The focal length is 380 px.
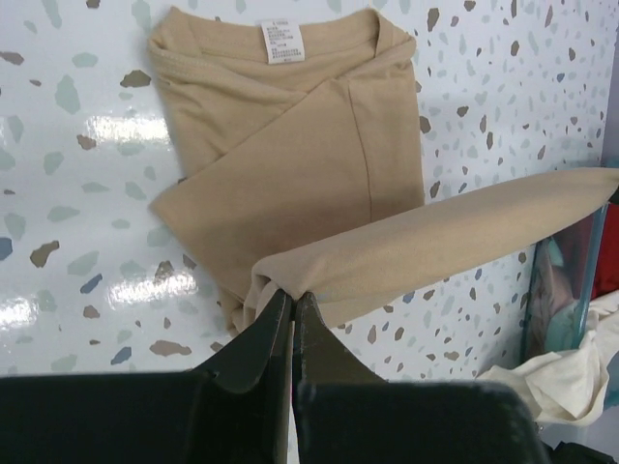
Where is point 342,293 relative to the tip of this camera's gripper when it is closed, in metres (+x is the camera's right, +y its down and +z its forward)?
(0.020, 0.000, 0.011)

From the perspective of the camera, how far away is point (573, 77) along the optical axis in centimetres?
51.9

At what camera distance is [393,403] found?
3.2cm

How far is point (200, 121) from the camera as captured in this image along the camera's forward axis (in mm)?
272

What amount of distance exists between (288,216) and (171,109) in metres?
0.12

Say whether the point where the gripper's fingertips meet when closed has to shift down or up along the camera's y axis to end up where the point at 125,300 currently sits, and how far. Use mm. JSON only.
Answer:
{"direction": "down", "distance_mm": 22}

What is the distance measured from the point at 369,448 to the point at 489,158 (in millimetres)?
481

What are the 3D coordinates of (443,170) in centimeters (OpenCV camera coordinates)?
(14.0, -7.1, 41.3)

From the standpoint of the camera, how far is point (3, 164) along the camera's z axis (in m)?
0.22

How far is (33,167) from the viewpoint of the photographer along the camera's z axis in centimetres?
22.6

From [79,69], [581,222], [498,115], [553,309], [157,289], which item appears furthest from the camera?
[553,309]

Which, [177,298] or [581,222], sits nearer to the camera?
[177,298]

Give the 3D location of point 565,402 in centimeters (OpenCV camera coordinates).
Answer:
(29.9, 20.1, 44.7)

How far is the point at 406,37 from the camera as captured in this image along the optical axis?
0.35 m

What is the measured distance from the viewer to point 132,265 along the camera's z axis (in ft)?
0.86

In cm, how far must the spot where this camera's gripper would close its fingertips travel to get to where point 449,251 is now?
8.3

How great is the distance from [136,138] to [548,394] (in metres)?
0.52

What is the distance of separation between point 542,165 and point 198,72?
46.6 centimetres

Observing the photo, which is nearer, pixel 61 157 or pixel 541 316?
pixel 61 157

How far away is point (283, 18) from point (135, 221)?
0.627 feet

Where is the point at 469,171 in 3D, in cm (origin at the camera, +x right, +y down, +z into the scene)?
(17.8, -7.4, 43.5)

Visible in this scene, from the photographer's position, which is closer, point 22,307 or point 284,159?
point 22,307

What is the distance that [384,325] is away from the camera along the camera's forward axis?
0.40m

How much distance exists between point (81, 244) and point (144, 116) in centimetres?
9.4

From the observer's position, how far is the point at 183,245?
28.0cm

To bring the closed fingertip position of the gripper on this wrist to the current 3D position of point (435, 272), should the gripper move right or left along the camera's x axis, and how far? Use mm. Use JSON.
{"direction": "right", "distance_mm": 67}

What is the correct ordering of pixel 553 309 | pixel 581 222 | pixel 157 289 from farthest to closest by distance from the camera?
pixel 553 309 → pixel 581 222 → pixel 157 289
